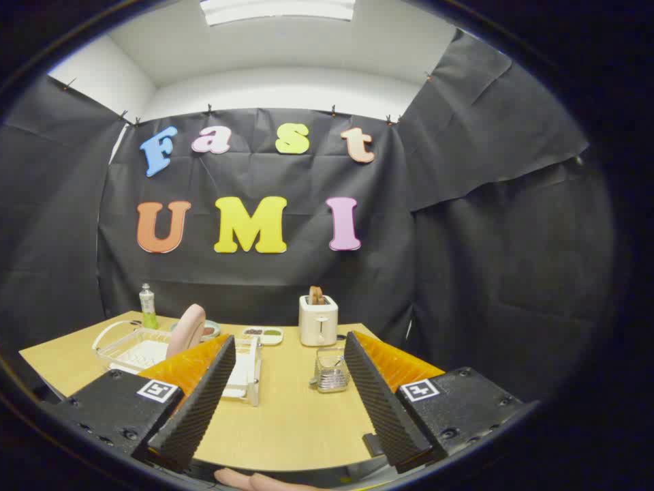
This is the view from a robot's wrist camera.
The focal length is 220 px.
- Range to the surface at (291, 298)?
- 99.5 cm
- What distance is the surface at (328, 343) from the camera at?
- 67.5 cm
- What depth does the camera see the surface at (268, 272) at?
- 98.1 cm
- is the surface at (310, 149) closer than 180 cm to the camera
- yes
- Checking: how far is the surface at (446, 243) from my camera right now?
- 88.4 cm
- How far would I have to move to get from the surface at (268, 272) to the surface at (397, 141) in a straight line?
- 118.4 cm
